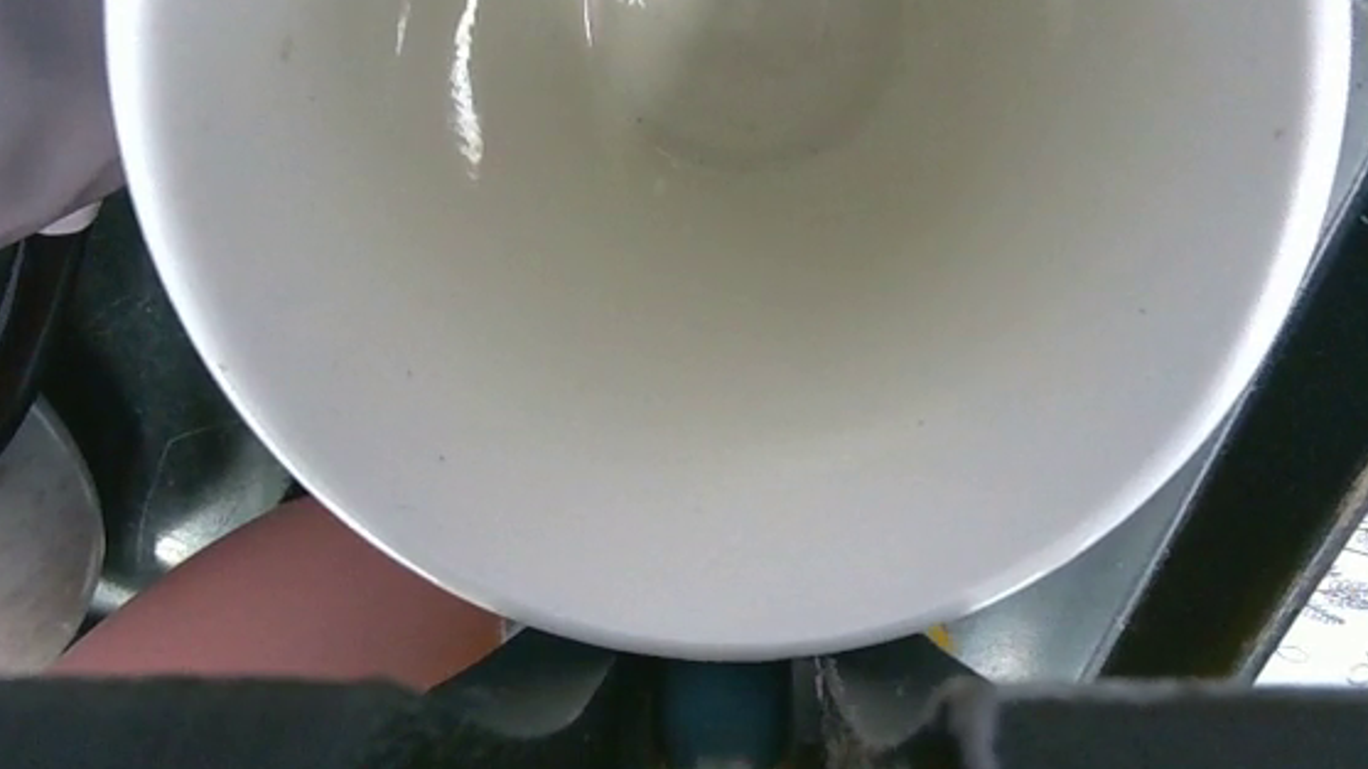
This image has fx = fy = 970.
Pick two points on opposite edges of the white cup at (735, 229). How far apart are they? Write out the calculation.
Physical size ≈ 8.2 cm
Endpoints: (146, 229), (1317, 229)
Size in the image = 1317 - 146 = 1171 px
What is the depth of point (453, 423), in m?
0.084
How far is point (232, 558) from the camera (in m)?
0.171
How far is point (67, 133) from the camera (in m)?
0.121
